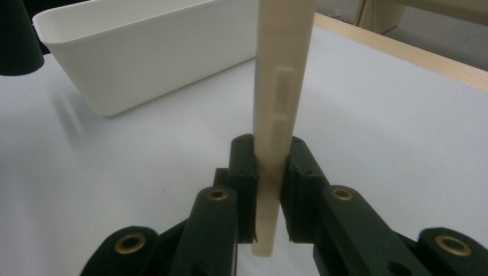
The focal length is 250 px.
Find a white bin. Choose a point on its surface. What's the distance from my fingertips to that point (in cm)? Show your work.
Where the fingertips would meet: pixel (263, 152), depth ≈ 11.2 cm
White bin: pixel (135, 48), depth ≈ 25.2 cm
Forward = object depth - fingertip depth = 25.2 - 11.2 = 14.0 cm
Right of the fingertips ≈ -11.8 cm
Down from the fingertips ≈ -9.7 cm
Straight-line distance = sqrt(forward^2 + right^2 + down^2) = sqrt(14.0^2 + (-11.8)^2 + (-9.7)^2) = 20.7 cm
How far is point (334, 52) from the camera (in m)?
0.372
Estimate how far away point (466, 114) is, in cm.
27.0
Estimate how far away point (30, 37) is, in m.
0.194
